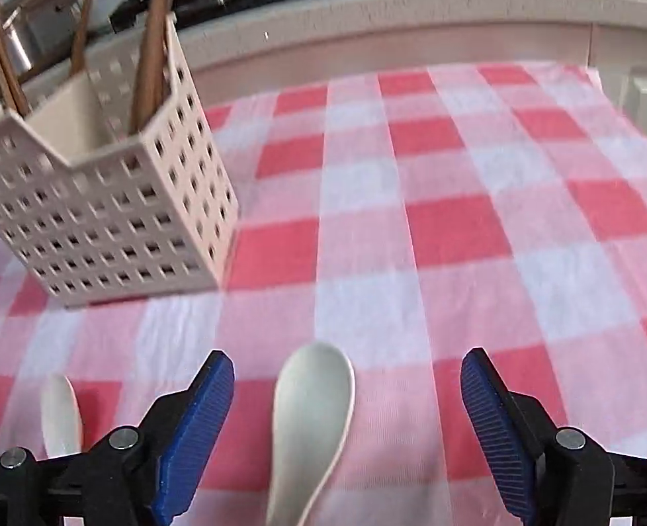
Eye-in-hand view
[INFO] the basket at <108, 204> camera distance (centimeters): 19.2
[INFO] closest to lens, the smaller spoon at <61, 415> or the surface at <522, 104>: smaller spoon at <61, 415>
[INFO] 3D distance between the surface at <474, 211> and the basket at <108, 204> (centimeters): 21.6
